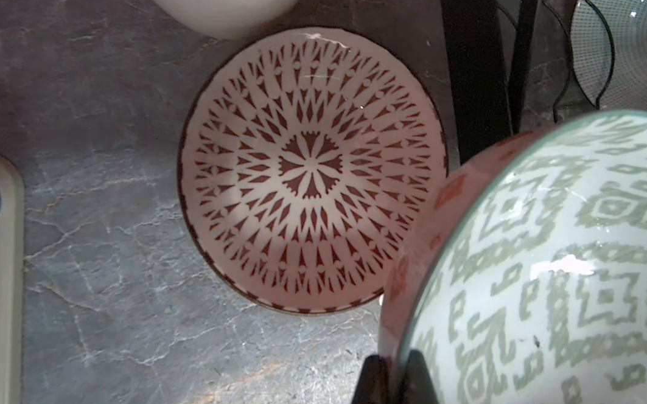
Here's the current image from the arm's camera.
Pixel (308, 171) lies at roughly 8.7 in from the camera.
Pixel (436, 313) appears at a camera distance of 5.5 in.
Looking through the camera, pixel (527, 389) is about 5.8 in away.
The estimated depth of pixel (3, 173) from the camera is 8.1 in.
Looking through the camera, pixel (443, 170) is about 7.3 in away.
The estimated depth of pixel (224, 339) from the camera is 9.2 in.
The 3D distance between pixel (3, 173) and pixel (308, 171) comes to 5.2 in.
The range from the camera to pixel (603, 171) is 4.7 in.
